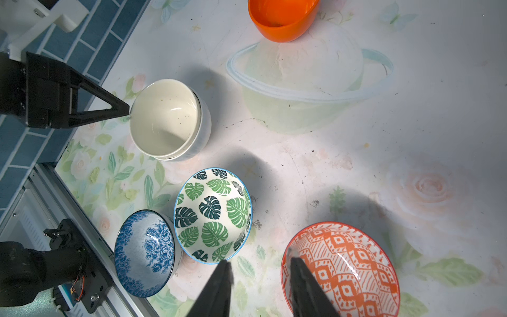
Find the depth of the orange-red patterned bowl near <345, 271>. In centimetres, please.
23.0
L/R offset to the orange-red patterned bowl near <345, 271> from the tips? In centimetres, please. Count right as positive.
11.5
